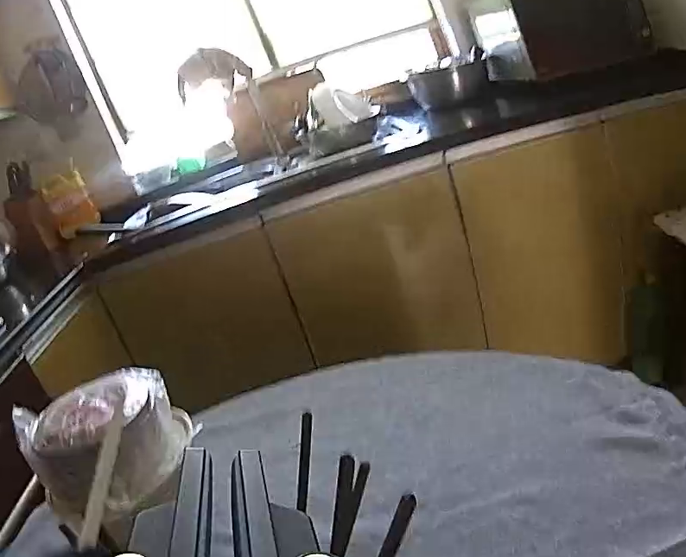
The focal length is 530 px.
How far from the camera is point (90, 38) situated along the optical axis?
150.0cm

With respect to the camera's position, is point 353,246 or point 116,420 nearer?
point 116,420

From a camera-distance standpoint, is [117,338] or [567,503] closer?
[567,503]

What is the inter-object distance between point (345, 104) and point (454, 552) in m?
1.133

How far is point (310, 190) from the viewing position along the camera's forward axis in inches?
44.61

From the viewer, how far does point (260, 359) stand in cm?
124.9

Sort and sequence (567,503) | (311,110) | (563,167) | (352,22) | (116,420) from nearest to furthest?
1. (567,503)
2. (116,420)
3. (563,167)
4. (311,110)
5. (352,22)

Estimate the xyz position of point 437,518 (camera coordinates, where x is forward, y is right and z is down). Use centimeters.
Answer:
(44.3, 9.4, 21.2)

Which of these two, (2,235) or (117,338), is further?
(2,235)

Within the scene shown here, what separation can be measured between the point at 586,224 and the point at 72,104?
1541mm

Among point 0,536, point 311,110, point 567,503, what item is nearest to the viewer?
point 567,503

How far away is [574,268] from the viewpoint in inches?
48.70

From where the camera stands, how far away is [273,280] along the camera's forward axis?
118.5cm

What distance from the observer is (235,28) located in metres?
1.553

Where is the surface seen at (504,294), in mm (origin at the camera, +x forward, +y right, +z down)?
(1247, 395, 33)

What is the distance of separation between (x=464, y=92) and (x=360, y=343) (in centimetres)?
76.3

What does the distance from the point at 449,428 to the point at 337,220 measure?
67.4cm

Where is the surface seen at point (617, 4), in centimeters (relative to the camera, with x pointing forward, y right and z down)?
(117.1, 79.0, -73.6)

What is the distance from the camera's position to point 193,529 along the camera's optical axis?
83mm

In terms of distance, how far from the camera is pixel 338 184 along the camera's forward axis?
3.718ft

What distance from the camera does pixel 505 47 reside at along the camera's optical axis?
131.7 centimetres

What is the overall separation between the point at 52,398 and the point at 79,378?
0.115 metres

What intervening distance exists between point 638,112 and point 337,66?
94.0 centimetres
